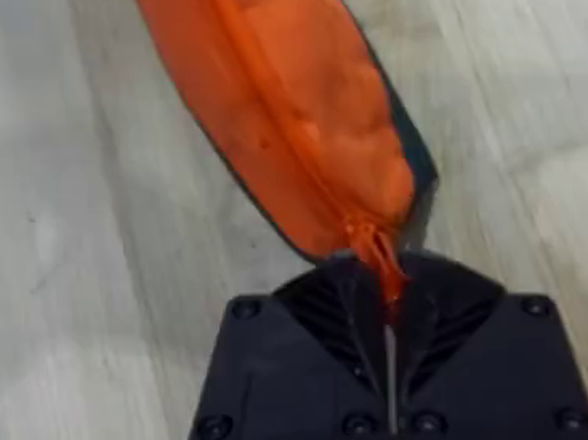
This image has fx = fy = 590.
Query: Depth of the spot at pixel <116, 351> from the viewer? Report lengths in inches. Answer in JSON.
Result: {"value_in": 11.6}
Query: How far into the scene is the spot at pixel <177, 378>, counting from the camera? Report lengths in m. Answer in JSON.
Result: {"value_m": 0.283}
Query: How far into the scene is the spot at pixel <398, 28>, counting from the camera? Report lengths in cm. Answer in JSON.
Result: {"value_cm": 29.0}
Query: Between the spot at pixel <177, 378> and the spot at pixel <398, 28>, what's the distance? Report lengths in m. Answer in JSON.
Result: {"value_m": 0.200}
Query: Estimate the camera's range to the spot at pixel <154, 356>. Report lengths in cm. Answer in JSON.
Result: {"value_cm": 28.8}
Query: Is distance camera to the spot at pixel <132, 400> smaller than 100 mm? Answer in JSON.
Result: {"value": false}
